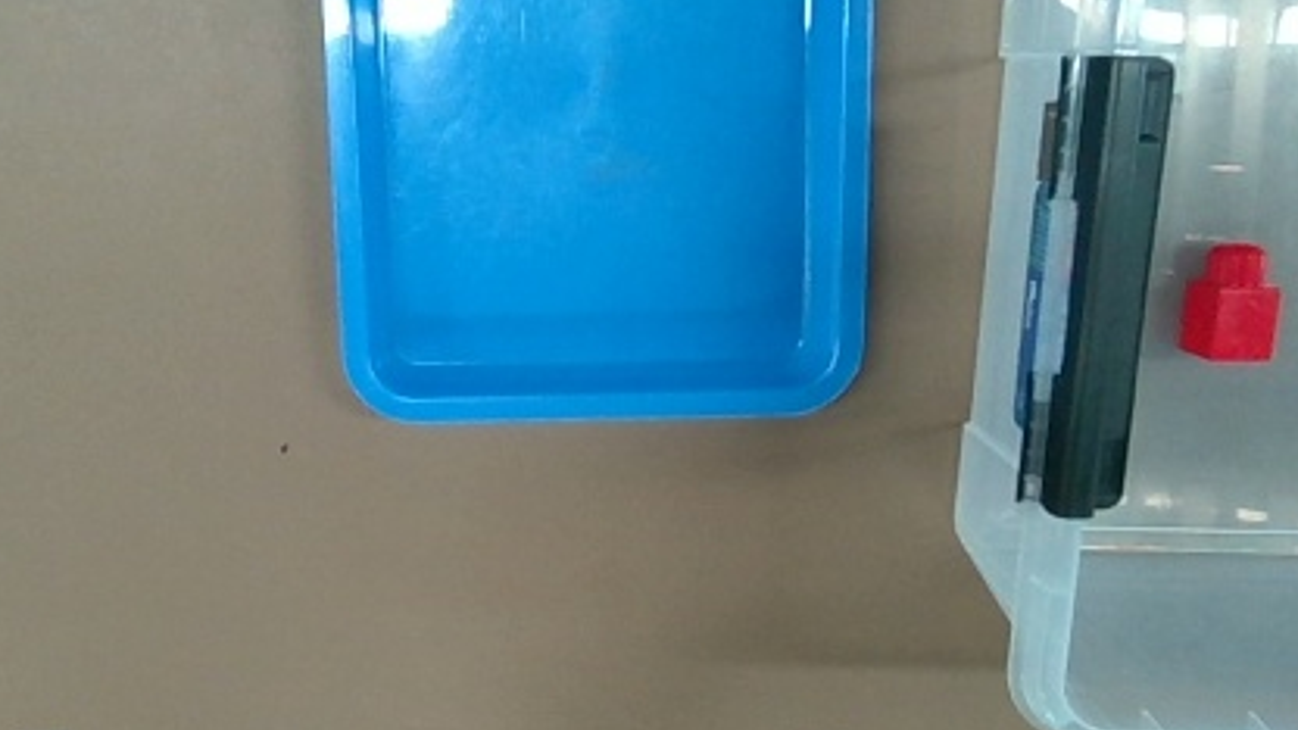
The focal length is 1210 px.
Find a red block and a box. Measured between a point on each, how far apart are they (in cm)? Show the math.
Red block: at (1230, 319), depth ≈ 59.2 cm
Box: at (1230, 559), depth ≈ 65.6 cm
Offset in the image plane ≈ 13.5 cm
Depth offset = 65.6 − 59.2 = 6.4 cm
Straight-line distance = √(offset in the image plane² + depth offset²) = √(13.5² + 6.4²) = 14.9 cm
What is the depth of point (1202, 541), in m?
0.656
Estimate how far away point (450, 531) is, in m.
0.671
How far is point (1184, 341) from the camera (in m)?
0.619
